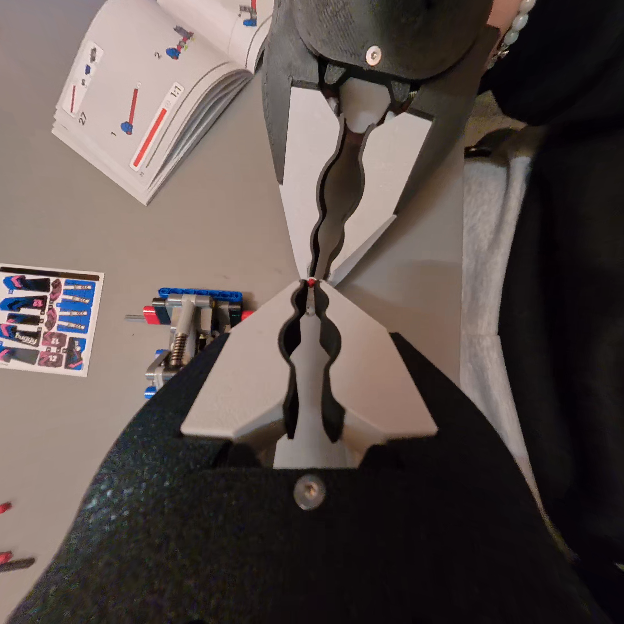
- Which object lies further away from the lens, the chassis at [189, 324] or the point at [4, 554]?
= point at [4, 554]
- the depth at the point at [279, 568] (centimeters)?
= 4.1
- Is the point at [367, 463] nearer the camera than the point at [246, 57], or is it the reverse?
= point at [367, 463]
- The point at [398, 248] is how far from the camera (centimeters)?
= 19.7
